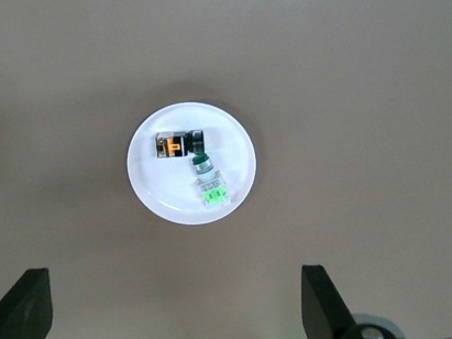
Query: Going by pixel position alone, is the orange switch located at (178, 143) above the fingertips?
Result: Yes.
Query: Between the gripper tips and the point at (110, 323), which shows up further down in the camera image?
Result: The point at (110, 323).
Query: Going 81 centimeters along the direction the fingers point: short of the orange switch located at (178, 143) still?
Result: No.
